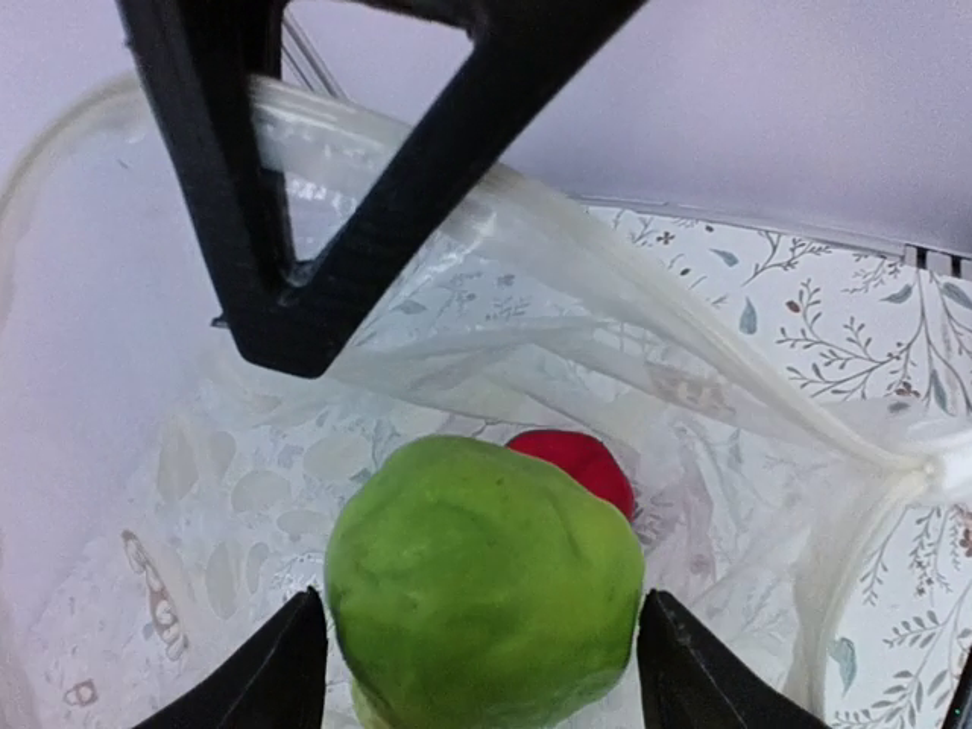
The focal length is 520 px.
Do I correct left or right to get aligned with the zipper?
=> Right.
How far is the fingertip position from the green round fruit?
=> Approximately 2.2 cm.
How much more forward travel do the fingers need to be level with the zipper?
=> Approximately 17.1 cm.
